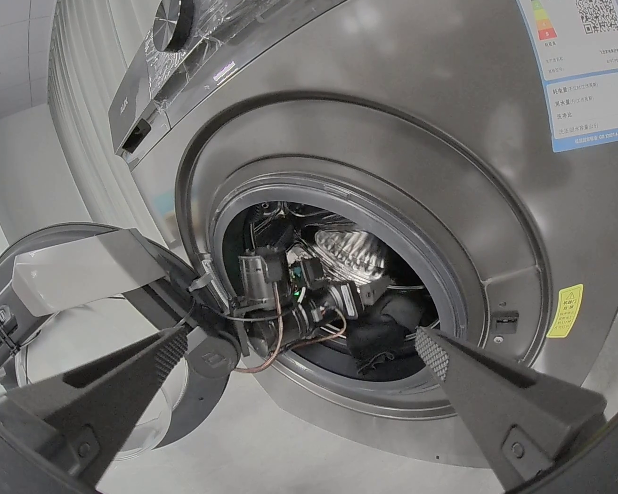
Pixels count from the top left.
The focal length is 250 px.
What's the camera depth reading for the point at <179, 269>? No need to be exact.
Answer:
Roughly 0.36 m.
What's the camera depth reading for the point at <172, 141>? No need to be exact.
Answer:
Roughly 0.24 m.
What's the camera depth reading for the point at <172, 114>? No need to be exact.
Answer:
Roughly 0.21 m.
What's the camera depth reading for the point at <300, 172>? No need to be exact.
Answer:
Roughly 0.20 m.
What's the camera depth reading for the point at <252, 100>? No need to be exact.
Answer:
Roughly 0.17 m.
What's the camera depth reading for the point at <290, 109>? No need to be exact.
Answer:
Roughly 0.16 m.
